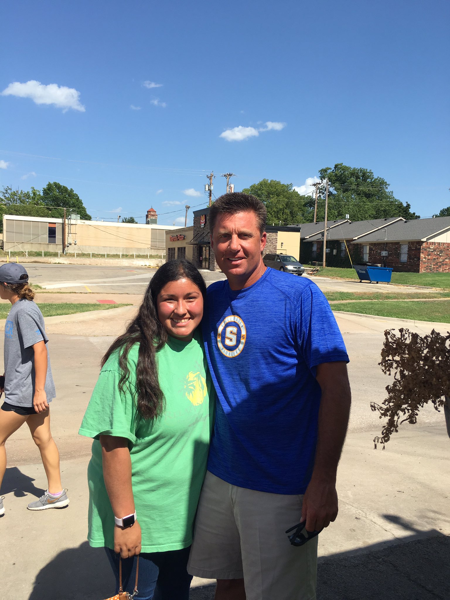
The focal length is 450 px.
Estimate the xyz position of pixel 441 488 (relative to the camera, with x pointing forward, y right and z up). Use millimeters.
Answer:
(3781, 1817, -1588)

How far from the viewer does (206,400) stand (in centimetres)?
192

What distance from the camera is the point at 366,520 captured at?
3283mm

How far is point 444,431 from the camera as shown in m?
5.30

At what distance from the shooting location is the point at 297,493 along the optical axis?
5.76 ft

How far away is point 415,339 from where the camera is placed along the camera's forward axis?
1.92 metres

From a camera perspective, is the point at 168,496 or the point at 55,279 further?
the point at 55,279

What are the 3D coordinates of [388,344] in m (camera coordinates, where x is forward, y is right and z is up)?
(2.00, 0.73, -0.20)

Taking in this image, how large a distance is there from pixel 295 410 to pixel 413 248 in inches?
1522

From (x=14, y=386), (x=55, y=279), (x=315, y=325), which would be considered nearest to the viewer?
(x=315, y=325)

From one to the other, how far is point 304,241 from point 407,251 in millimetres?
14750

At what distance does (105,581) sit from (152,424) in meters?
1.45

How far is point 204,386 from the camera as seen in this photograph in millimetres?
1920

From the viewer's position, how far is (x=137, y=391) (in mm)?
1716

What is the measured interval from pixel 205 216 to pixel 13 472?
3666 centimetres

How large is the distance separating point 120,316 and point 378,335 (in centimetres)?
702

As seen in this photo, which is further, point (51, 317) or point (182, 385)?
point (51, 317)

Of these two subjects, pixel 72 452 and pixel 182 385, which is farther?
pixel 72 452

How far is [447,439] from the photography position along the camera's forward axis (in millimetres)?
4980

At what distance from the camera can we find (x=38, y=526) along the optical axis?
10.4 ft

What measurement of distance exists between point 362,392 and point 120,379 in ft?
18.0

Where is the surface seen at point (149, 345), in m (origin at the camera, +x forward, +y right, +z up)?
(1.81, -0.30, -0.18)

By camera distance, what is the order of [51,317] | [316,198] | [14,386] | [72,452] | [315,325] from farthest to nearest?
[316,198], [51,317], [72,452], [14,386], [315,325]
